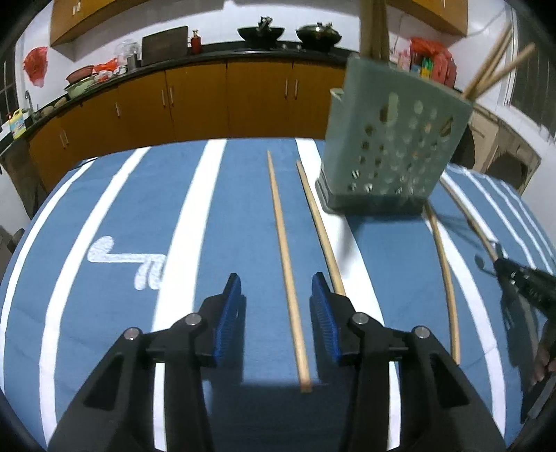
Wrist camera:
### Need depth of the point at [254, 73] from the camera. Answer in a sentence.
It's roughly 39.4 in from the lens.

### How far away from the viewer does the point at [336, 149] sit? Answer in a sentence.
Its depth is about 6.7 in.

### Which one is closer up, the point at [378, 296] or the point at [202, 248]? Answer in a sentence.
It looks like the point at [378, 296] is nearer.

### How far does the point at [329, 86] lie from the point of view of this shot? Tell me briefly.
42.6 in from the camera.

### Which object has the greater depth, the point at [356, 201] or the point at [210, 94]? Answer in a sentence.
The point at [210, 94] is further.

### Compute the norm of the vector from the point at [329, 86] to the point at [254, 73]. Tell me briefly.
roughly 18.2 in

